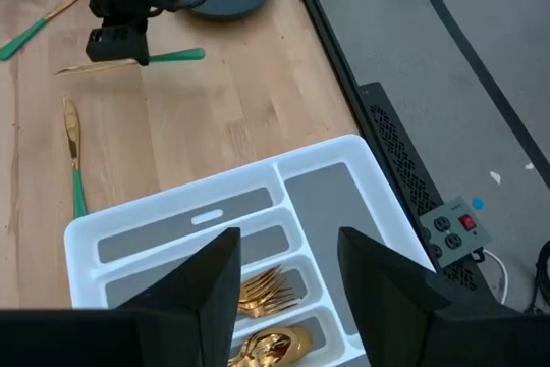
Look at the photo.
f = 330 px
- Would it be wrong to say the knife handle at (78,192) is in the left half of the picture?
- No.
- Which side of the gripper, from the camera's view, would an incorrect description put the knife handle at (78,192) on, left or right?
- Right.
